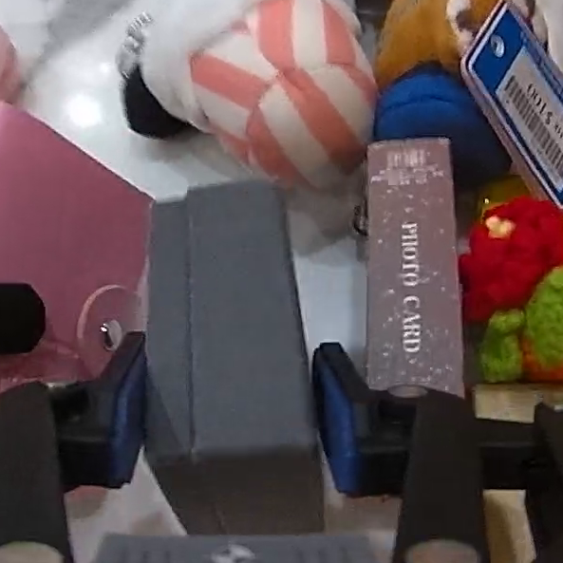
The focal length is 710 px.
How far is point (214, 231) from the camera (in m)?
0.140
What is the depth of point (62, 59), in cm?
36.4
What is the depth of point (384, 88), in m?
0.216
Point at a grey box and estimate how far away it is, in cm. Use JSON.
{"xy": [234, 453], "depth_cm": 10.8}
